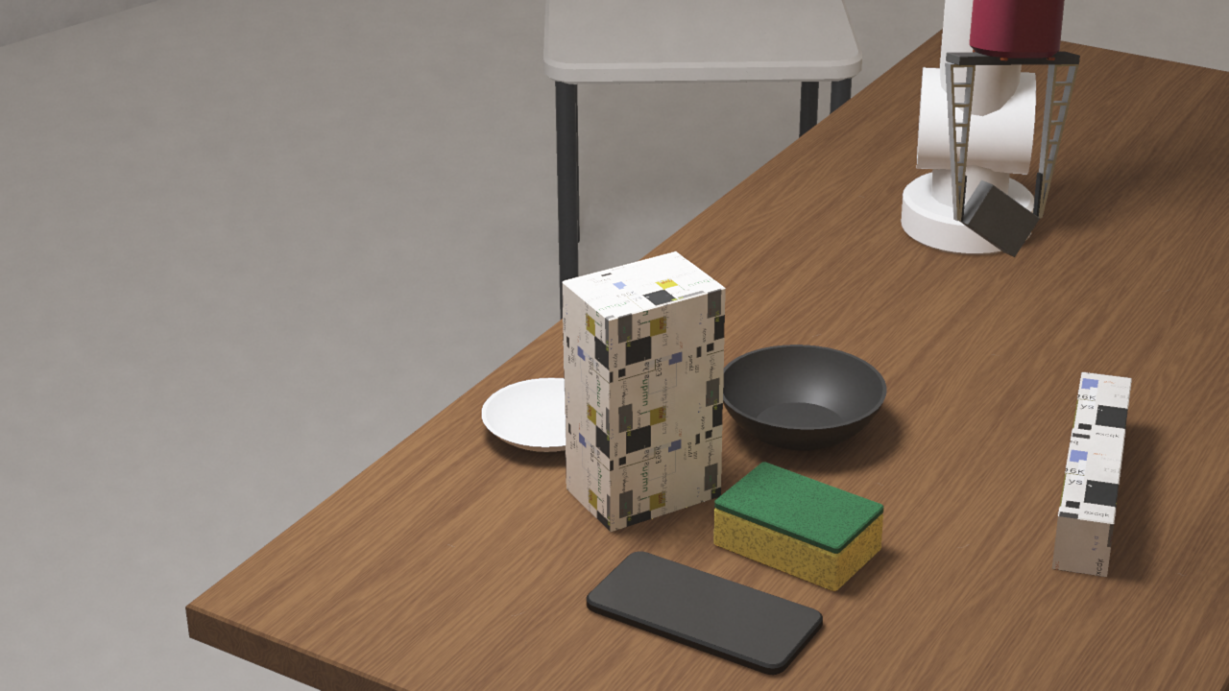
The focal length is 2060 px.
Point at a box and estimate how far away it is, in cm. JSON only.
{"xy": [643, 389], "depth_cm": 142.8}
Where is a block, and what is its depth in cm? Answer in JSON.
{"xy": [999, 218], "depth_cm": 134.2}
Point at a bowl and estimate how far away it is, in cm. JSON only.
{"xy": [529, 415], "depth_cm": 160.6}
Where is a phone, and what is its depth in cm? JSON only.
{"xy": [706, 612], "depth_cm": 137.2}
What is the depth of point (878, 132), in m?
2.10
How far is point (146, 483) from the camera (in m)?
2.74
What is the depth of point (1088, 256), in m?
1.85
